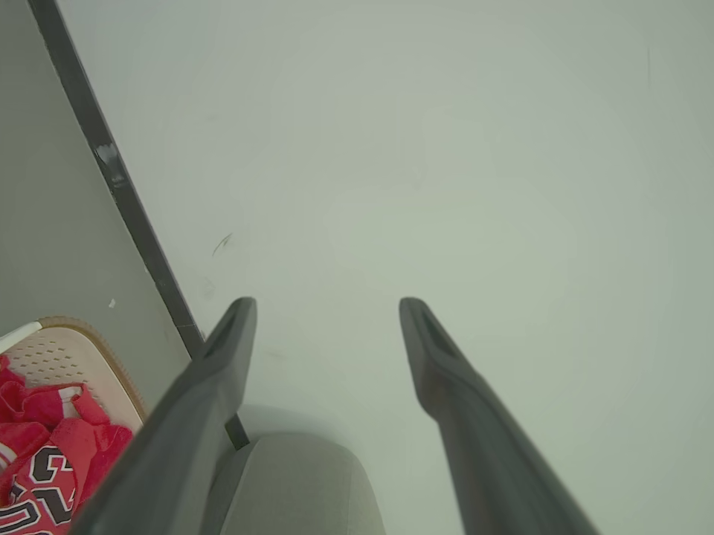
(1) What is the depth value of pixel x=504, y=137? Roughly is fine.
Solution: 53 centimeters
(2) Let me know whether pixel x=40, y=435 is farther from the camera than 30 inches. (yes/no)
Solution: no
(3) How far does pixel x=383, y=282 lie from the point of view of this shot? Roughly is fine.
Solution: 64 centimeters
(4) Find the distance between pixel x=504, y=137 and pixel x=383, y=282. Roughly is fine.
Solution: 29 centimeters
